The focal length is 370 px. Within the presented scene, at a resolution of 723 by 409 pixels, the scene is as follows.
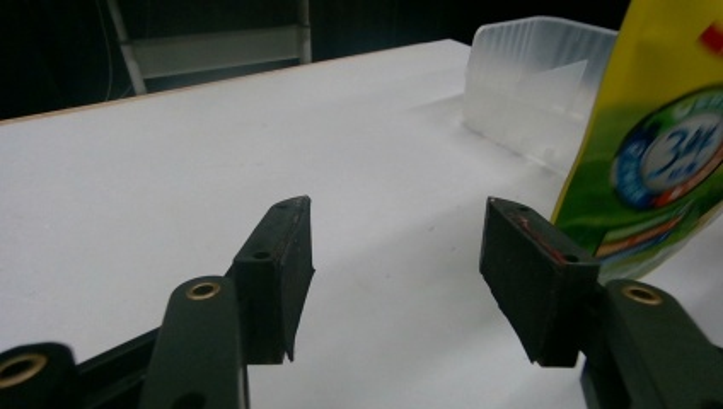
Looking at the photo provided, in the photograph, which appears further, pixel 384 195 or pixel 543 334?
pixel 384 195

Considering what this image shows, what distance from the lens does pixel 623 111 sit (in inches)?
4.50

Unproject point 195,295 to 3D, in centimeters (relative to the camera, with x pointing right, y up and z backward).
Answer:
(-3.0, -1.7, -6.7)

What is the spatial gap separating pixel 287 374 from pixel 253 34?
5.708 ft

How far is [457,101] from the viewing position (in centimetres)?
43.6

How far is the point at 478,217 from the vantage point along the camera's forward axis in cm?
27.5

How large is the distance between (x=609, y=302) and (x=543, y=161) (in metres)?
0.297

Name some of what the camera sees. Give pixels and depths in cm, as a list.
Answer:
- pouch (657,154): 12.3 cm

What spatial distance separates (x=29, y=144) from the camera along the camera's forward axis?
1.043 feet

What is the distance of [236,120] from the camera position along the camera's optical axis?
371 mm

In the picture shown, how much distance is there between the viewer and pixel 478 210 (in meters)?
0.280

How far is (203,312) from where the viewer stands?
0.062 m

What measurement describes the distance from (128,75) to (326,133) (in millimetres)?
1478

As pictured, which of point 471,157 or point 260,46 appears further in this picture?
point 260,46

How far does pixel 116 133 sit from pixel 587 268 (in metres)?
0.389

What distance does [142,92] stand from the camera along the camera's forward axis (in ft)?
4.793

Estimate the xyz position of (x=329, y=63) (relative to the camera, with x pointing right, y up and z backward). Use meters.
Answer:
(-0.044, 0.196, -0.513)

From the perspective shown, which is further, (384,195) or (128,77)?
(128,77)
